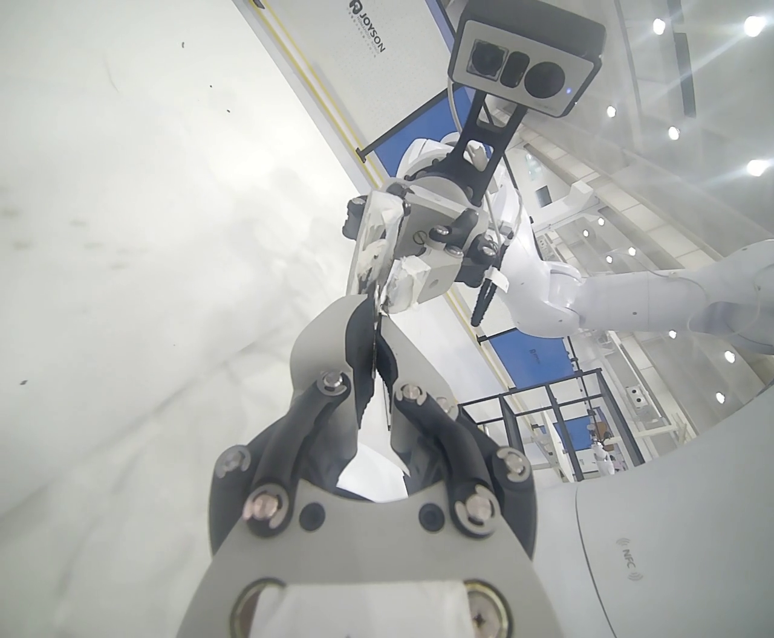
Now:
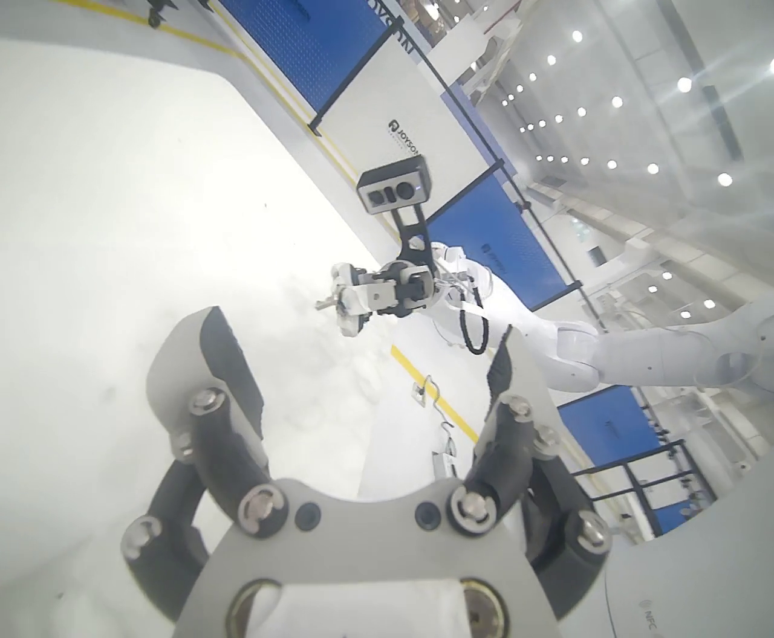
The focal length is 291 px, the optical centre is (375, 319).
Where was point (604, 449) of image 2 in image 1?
[525, 373]
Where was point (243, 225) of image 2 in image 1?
[144, 66]
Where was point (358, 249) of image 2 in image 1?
[316, 143]
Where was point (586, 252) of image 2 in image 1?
[534, 191]
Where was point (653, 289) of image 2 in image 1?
[586, 233]
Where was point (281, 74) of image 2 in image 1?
out of view
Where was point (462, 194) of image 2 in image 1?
[426, 108]
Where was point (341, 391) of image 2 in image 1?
[303, 326]
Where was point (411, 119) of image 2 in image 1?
[375, 4]
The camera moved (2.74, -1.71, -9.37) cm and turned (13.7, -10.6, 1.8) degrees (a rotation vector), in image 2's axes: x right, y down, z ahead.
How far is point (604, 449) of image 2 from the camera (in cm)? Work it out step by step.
Match in image 1: (525, 373)
Lens distortion: too large to triangulate
Depth by eye ≈ 419.4 cm
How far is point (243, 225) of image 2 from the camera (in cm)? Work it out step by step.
Match in image 1: (144, 66)
Lens distortion: too large to triangulate
Depth by eye ≈ 38.6 cm
